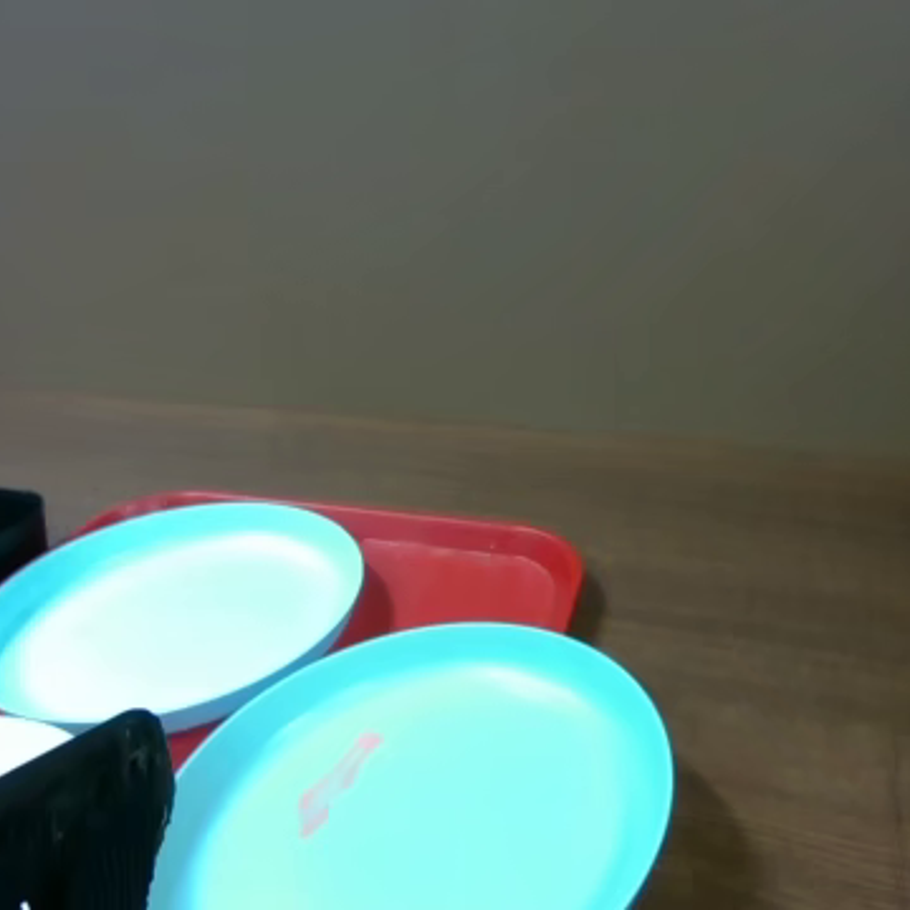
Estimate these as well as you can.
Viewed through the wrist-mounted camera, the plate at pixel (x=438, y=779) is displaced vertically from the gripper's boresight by 18 centimeters down.
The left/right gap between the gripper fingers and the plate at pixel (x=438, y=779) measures 5 centimeters left.
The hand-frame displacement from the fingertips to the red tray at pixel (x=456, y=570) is 6 centimeters left, 18 centimeters down and 32 centimeters forward.
